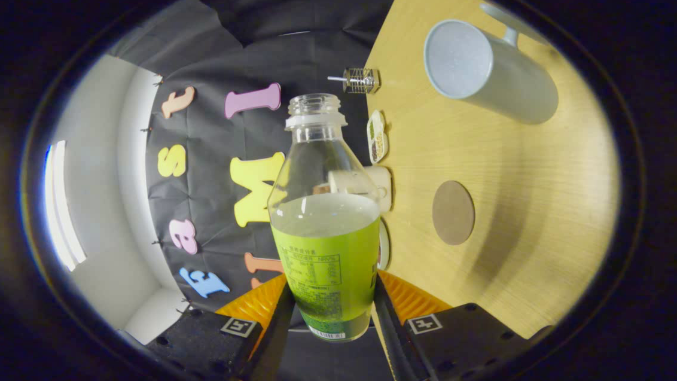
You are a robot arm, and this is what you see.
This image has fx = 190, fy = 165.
### how much further back is point (252, 222) compared to the round brown coaster located at (453, 212)
Report lengths in metres.
0.534

### how much further back is point (229, 73) compared to point (280, 200)
Report lengths in metres.
0.580

### how much further back is point (291, 60) compared to point (290, 212)
Report lengths in metres.
0.578

### what's the real distance the round brown coaster located at (453, 212) to point (220, 255)
Report lengths in metres.
1.005

